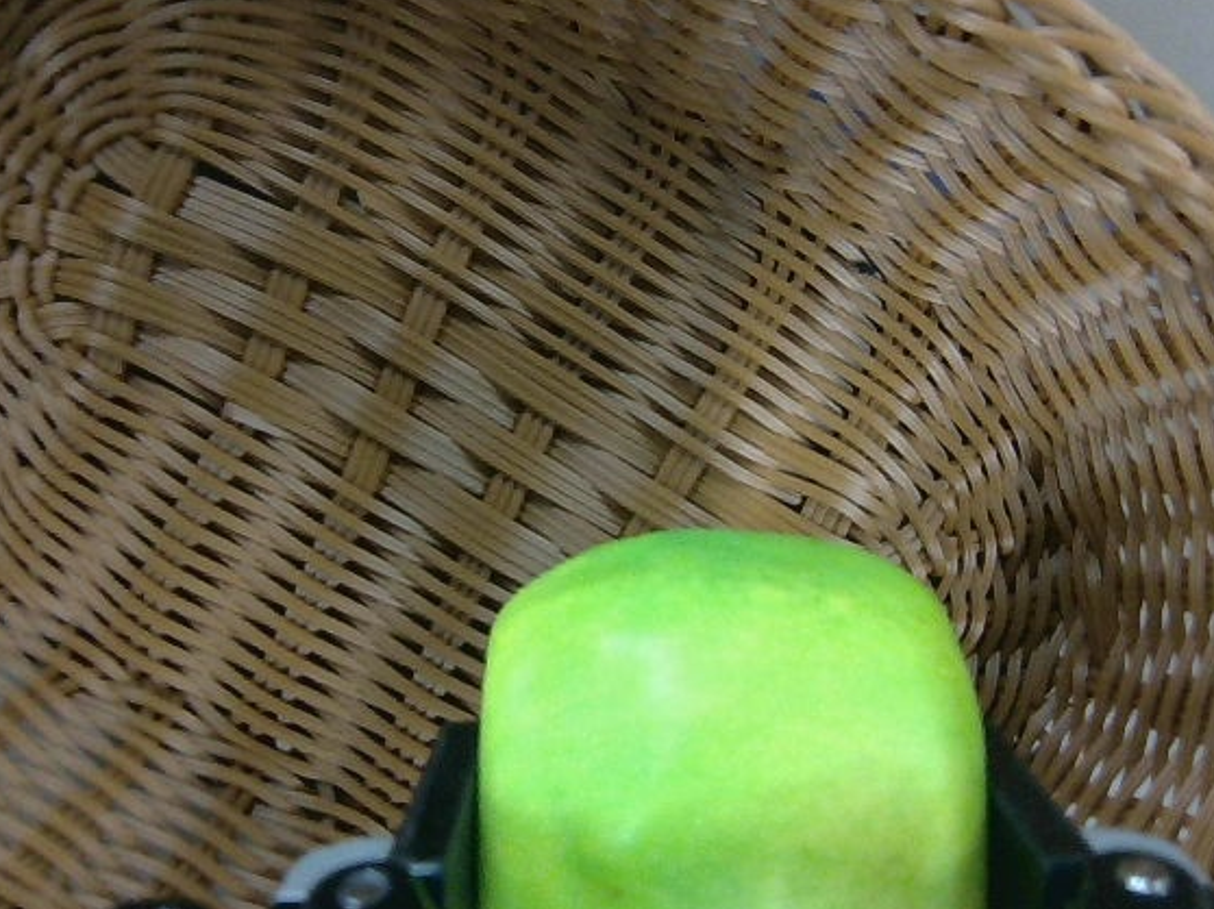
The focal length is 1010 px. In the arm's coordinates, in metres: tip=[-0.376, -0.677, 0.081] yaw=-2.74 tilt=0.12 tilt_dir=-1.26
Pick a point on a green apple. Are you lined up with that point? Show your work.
Green apple: at (734, 727)
Going straight down, the gripper lands at: (716, 773)
Gap right in the picture ≈ -0.001 m
Gap up in the picture ≈ 0.020 m
Picture right, in the arm's axes = (cos(yaw), sin(yaw)) = (cos(-2.74), sin(-2.74)) = (-0.920, -0.391)
Picture up, in the arm's axes = (-sin(yaw), cos(yaw)) = (0.391, -0.920)
Move = gap right * picture right + gap up * picture up = -0.001 * (-0.920, -0.391) + 0.020 * (0.391, -0.920) = (0.009, -0.018) m
Target = tip + move = (-0.376, -0.677) + (0.009, -0.018) = (-0.367, -0.695) m
Length of the move = sqrt(0.009^2 + (-0.018)^2) = 0.02012 m
Lined up (within 0.02 m)? 0.02012 >= 0.02, so no
